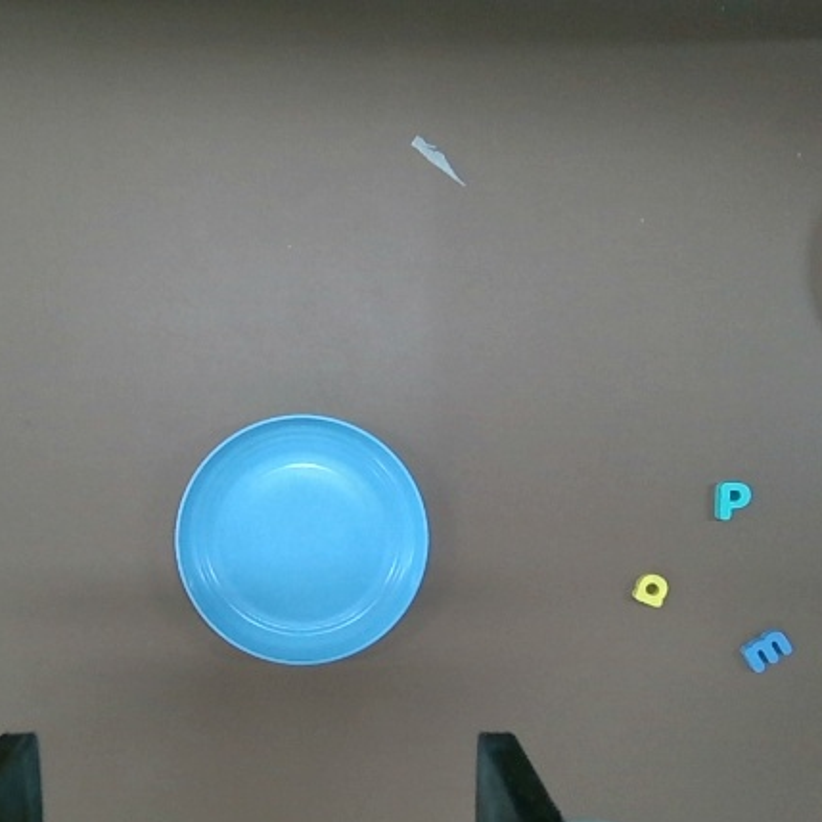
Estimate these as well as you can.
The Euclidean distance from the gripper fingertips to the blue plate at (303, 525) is 43 cm.
